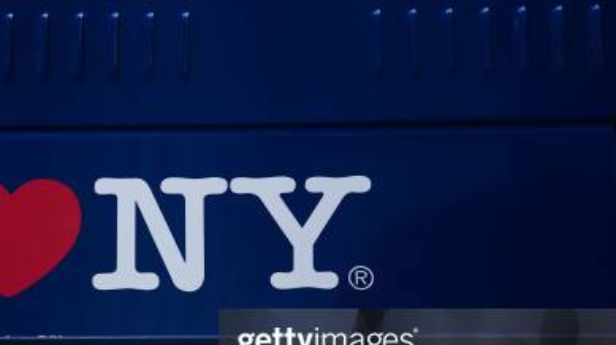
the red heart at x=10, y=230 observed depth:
206 cm.
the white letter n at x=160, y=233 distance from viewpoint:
205 cm.
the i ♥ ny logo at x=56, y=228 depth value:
206 cm.
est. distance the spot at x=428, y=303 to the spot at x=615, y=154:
28 cm.
